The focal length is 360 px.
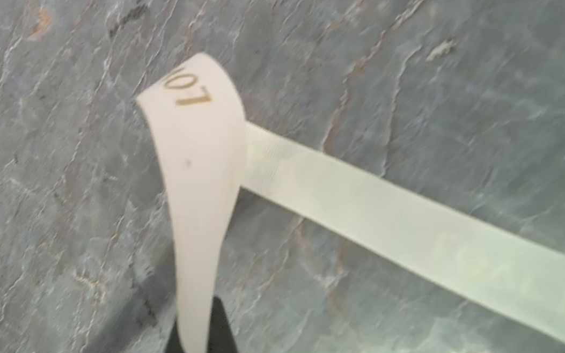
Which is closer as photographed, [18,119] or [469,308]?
[469,308]

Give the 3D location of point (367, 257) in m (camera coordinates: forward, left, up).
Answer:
(0.161, -0.030, -0.028)

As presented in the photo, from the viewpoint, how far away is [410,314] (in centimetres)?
16.0

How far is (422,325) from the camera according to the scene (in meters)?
0.160

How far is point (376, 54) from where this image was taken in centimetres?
15.5

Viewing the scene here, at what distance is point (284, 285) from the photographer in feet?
0.546

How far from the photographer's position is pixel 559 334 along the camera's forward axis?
0.154 m

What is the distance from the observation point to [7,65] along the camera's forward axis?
0.182 metres

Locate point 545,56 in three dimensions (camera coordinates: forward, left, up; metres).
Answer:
(0.148, -0.090, 0.042)

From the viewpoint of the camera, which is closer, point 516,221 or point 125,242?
point 516,221

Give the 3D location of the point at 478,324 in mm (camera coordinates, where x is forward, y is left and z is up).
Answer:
(157, -65, -46)

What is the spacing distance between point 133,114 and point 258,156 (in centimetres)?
6.8

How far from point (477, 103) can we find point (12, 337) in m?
0.251

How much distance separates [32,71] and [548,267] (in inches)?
9.73

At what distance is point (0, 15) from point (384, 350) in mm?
259

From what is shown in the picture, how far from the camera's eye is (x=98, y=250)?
7.05 inches

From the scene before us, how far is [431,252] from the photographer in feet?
0.516

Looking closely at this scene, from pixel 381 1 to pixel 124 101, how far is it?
0.126 meters

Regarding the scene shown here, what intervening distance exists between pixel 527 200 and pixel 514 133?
0.88 inches

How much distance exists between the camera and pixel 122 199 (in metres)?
0.175
